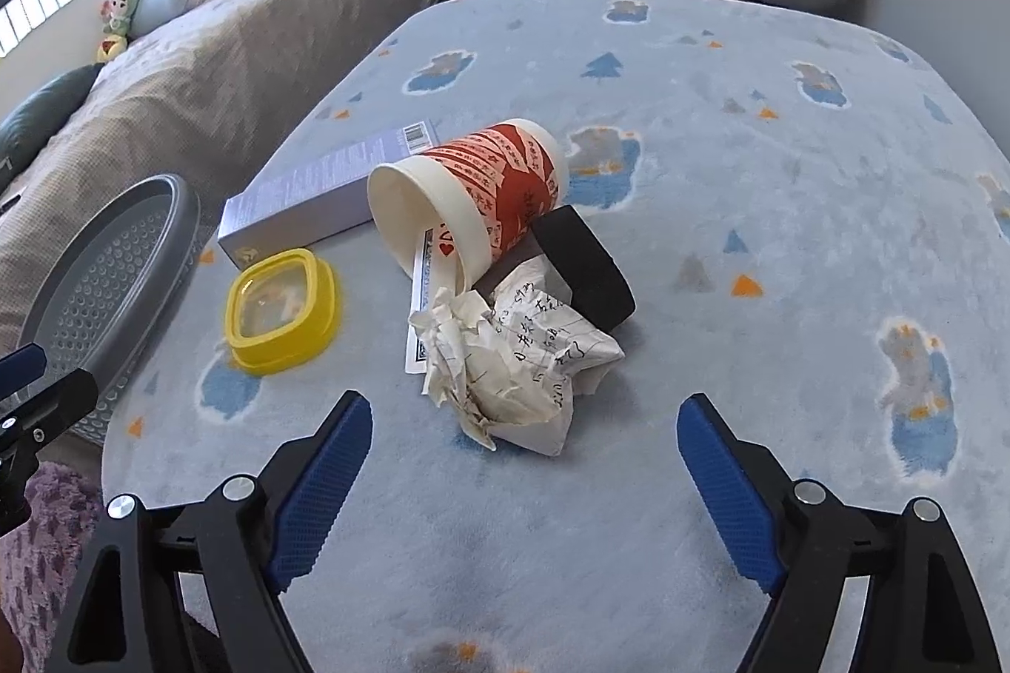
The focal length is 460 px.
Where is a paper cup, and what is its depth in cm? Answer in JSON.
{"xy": [486, 183], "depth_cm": 18.6}
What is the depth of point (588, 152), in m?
0.281
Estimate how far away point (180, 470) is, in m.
0.171
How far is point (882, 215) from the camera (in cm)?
22.0
